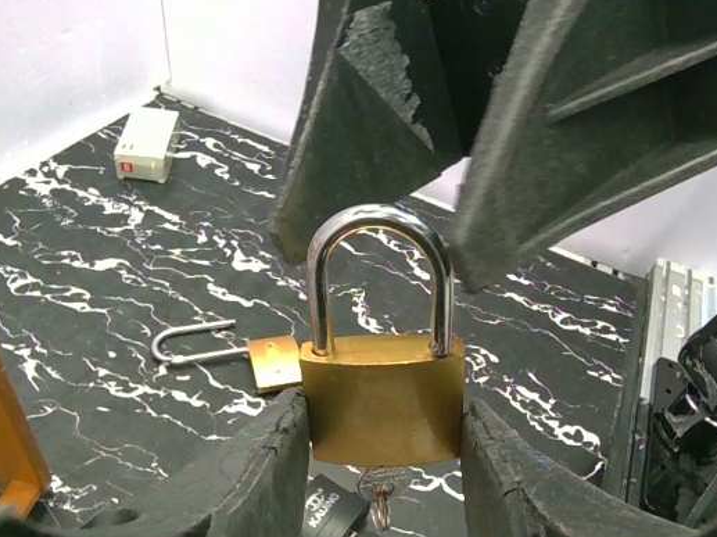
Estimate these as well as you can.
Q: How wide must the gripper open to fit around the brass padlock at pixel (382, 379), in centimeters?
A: 3.1 cm.
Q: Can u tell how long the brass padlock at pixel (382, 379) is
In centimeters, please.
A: 5.8 cm.
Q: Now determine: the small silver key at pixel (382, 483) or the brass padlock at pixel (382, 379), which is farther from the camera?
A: The small silver key.
